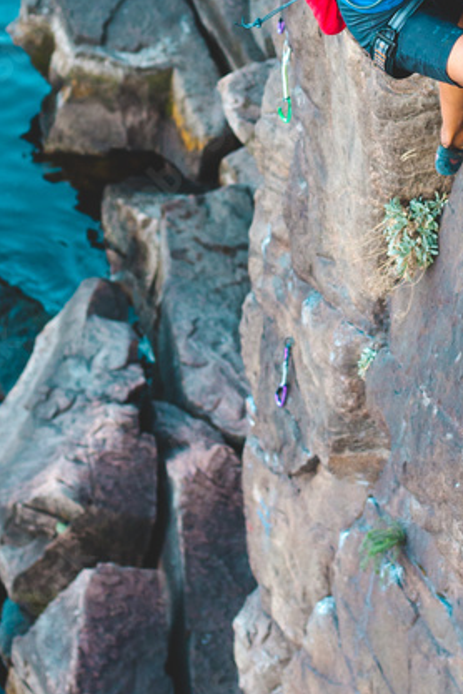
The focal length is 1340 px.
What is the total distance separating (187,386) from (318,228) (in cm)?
464

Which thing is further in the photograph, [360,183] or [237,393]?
[237,393]

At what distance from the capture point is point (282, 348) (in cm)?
839

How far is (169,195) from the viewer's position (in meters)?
14.0

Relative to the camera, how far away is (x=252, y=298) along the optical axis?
903 cm

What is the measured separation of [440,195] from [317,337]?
1462 mm

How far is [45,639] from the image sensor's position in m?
10.5

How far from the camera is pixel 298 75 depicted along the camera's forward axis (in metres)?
7.50

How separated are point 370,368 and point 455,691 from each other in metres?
1.64

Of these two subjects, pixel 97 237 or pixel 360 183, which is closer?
pixel 360 183

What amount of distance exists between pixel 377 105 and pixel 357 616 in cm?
292

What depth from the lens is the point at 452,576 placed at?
6356mm

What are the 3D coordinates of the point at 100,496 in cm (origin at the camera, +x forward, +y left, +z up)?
(1089, 101, -115)

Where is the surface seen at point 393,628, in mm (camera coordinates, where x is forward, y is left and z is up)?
(6986, -827, -1407)

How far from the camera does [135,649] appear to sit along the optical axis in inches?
410

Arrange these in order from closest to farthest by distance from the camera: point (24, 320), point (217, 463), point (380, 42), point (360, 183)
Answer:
point (380, 42), point (360, 183), point (217, 463), point (24, 320)

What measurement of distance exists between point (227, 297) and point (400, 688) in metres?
5.90

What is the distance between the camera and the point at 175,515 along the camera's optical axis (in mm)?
10928

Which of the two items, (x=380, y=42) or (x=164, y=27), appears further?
(x=164, y=27)

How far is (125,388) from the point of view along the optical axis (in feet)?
37.6

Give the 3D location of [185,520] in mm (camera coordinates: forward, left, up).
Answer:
(10823, 346, -1332)

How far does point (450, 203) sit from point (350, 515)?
7.61 feet

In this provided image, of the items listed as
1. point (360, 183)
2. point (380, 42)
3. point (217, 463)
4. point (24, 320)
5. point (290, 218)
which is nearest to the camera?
point (380, 42)
